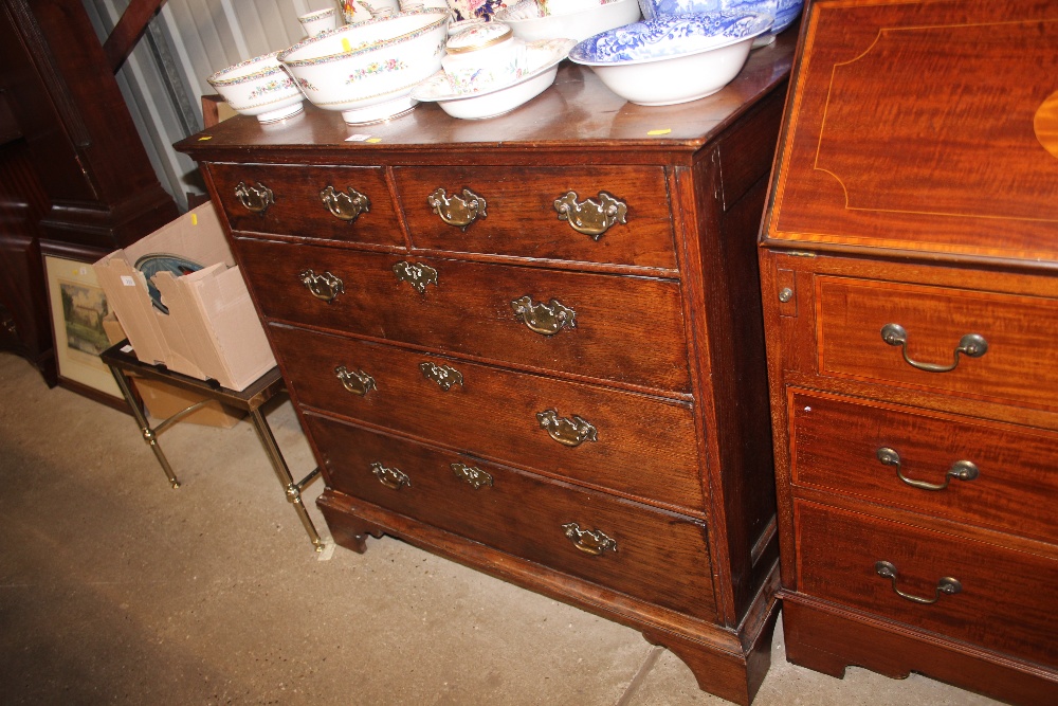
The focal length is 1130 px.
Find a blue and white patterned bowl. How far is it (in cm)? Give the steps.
Position in the image: (673, 55)
Edge pixels: (571, 59), (766, 32)
Size in the image = √((766 - 571)² + (59 - 32)²) = 197 px
Real size ≈ 30.7 cm
Distance from the camera = focal length · real size / size in the image = 1130 · 30.7 / 197 = 176.1 cm
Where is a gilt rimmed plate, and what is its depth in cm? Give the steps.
Position in the image: (503, 92)
Edge pixels: (416, 98), (575, 43)
Size in the image = √((575 - 416)² + (98 - 43)²) = 168 px
Real size ≈ 29.4 cm
Distance from the camera = focal length · real size / size in the image = 1130 · 29.4 / 168 = 197.8 cm
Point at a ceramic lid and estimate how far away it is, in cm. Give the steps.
Position in the image: (478, 37)
Edge pixels: (445, 47), (510, 29)
Size in the image = √((510 - 445)² + (47 - 29)²) = 67 px
Real size ≈ 11.6 cm
Distance from the camera = focal length · real size / size in the image = 1130 · 11.6 / 67 = 195.6 cm
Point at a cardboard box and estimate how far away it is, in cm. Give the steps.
Position in the image: (192, 305)
Edge pixels: (139, 241), (251, 381)
Size in the image = √((251 - 139)² + (381 - 241)²) = 179 px
Real size ≈ 45.5 cm
Distance from the camera = focal length · real size / size in the image = 1130 · 45.5 / 179 = 287.2 cm
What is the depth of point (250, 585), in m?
2.89
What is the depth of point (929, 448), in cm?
182.1
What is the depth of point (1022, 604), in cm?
190.1
